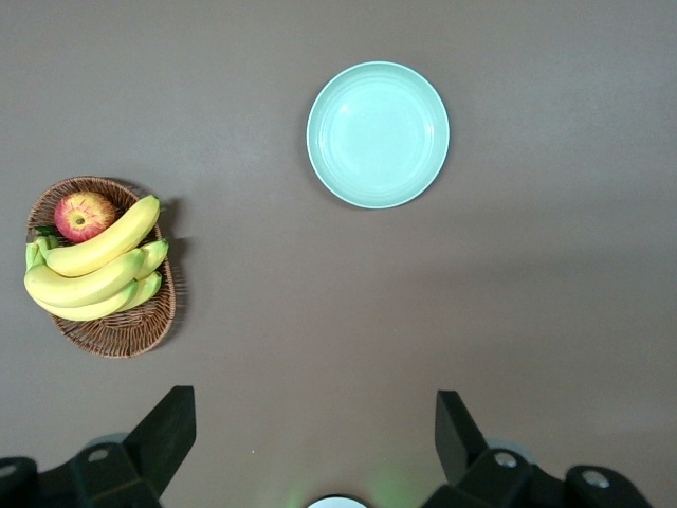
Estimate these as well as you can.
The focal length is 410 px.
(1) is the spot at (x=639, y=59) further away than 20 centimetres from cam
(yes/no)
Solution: Yes.
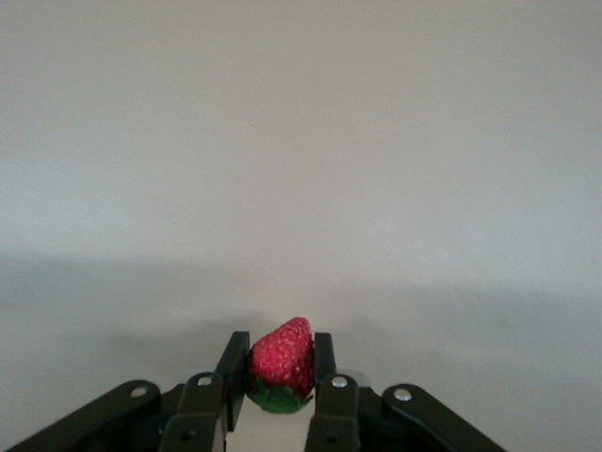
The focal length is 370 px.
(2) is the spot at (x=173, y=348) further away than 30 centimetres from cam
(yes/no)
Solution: No.
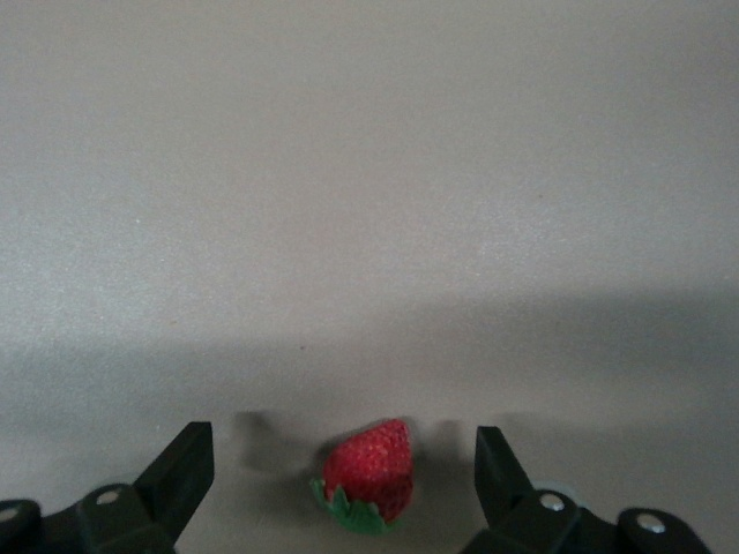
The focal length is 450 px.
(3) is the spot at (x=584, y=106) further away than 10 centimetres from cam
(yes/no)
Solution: Yes.
